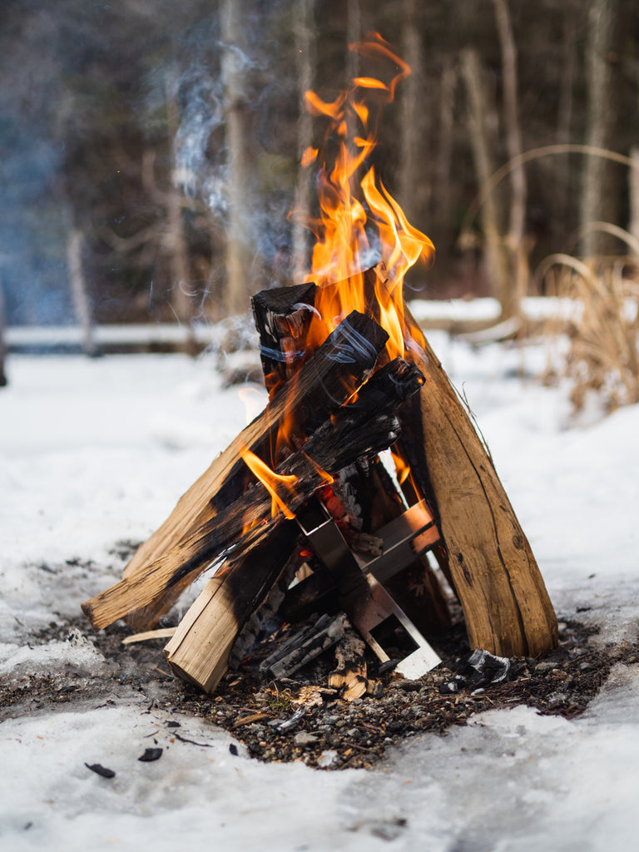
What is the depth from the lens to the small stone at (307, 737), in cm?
157.0
